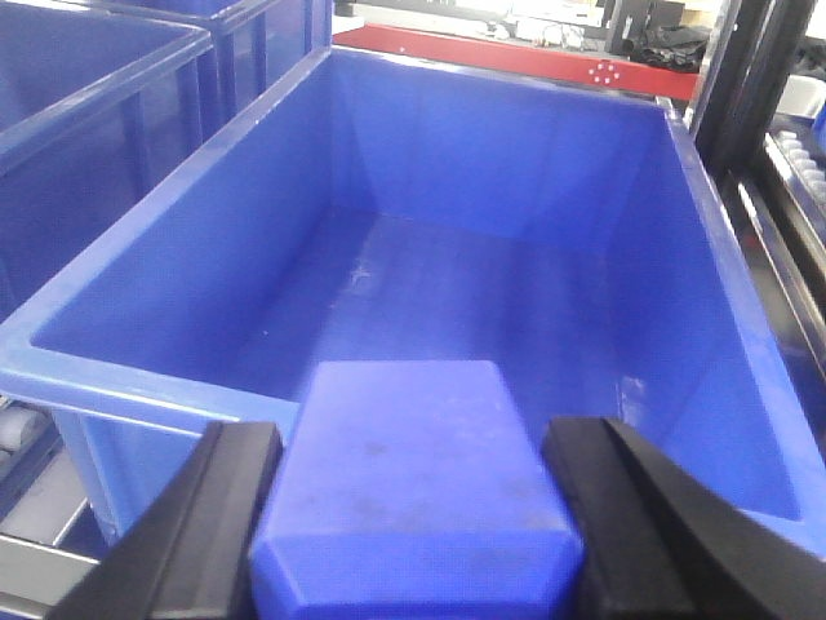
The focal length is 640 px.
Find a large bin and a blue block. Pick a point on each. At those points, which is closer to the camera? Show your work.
Large bin: pixel (394, 207), depth ≈ 71.0 cm
Blue block: pixel (414, 504), depth ≈ 7.8 cm
Compare the depths: 7.8 < 71.0
Closer to the camera: blue block
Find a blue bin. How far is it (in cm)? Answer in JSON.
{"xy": [262, 38], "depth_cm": 79.1}
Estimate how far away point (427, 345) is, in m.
0.548
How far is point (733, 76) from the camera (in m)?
0.922
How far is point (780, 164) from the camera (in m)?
0.909
